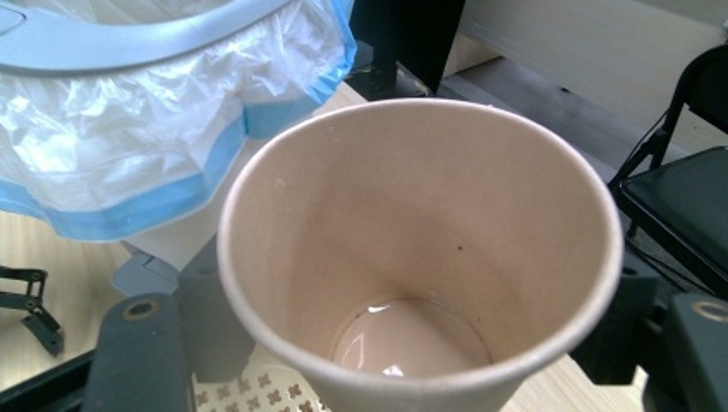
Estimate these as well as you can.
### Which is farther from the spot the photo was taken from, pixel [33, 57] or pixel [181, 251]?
pixel [181, 251]

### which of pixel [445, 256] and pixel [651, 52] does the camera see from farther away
pixel [651, 52]

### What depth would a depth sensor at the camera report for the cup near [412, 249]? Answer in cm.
13.3

